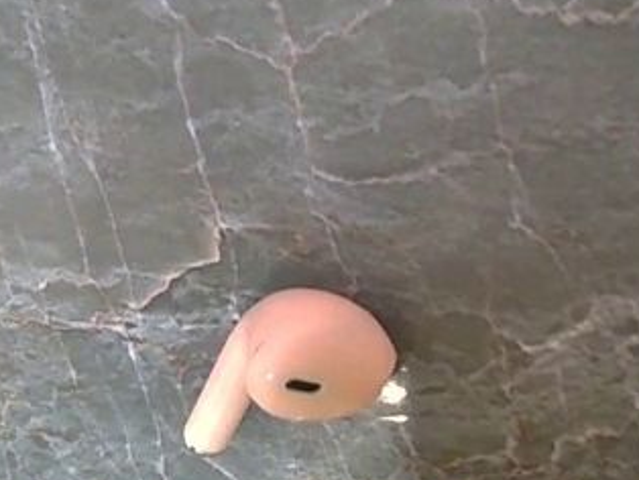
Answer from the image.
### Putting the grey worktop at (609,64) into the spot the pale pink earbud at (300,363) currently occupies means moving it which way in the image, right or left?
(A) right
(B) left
(B)

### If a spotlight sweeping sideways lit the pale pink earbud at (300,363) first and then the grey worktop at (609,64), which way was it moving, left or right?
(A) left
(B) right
(B)

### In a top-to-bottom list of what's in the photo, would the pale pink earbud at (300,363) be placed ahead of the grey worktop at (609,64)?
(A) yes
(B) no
(B)

